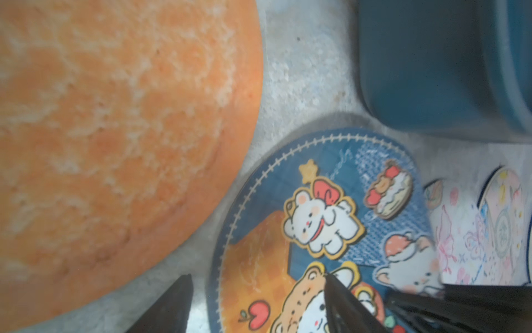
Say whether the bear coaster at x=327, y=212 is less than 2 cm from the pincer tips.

no

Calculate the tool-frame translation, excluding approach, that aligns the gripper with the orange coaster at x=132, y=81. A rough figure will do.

left: 0.05 m and up: 0.08 m

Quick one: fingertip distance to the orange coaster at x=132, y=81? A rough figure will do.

0.10 m

